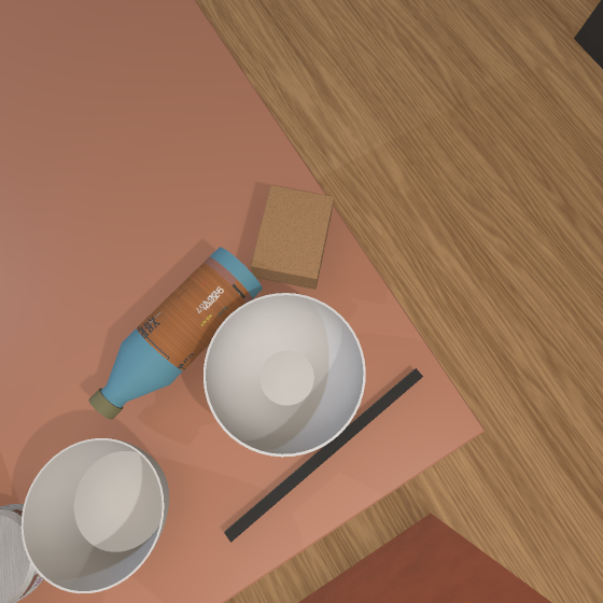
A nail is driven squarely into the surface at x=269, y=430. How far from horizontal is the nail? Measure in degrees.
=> 41 degrees
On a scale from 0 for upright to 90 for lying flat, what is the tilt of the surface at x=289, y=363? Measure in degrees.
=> 90 degrees
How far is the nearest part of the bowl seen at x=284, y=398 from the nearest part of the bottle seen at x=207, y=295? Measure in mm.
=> 12 mm
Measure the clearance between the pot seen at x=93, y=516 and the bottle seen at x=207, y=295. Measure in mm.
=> 21 mm
